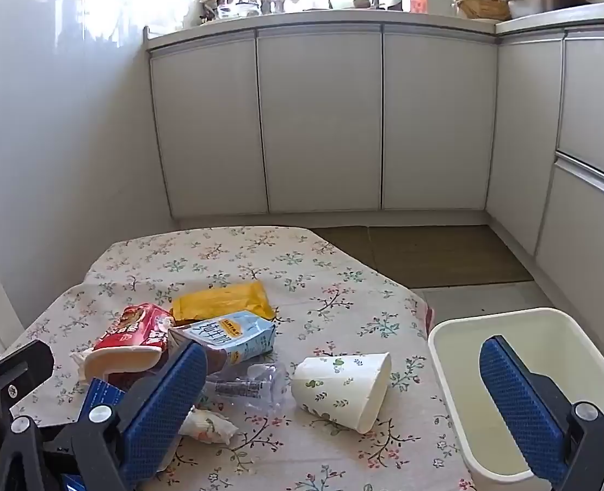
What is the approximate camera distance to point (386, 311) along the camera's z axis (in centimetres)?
41.1

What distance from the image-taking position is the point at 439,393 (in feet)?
0.942

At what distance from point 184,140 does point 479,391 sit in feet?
3.727

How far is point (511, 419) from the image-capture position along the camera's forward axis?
2.89 inches

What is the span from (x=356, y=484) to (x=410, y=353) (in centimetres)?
16.3

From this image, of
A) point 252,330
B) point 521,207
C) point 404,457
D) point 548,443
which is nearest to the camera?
point 548,443

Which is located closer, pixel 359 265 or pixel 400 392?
pixel 400 392

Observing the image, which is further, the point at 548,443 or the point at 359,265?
the point at 359,265

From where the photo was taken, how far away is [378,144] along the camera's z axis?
3.459ft

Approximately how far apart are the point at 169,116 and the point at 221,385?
3.480ft

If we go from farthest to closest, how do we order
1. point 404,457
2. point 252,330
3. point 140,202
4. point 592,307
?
point 140,202 → point 592,307 → point 252,330 → point 404,457

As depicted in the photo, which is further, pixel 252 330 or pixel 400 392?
pixel 252 330

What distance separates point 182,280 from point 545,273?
0.899 metres

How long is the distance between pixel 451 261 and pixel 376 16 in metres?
0.817

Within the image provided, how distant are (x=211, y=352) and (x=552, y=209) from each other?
2.731 feet

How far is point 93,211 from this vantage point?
2.599 ft

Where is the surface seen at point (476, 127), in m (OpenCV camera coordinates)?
(0.584, -0.410, 0.978)

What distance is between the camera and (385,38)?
88.8 centimetres

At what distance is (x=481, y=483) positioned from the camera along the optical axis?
0.655ft

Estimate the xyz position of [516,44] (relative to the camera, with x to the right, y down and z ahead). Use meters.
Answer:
(0.620, -0.616, 0.721)

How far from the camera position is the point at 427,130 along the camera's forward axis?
101.2cm

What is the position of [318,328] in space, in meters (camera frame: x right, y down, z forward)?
(0.018, 0.101, 0.399)

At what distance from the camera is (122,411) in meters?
0.070
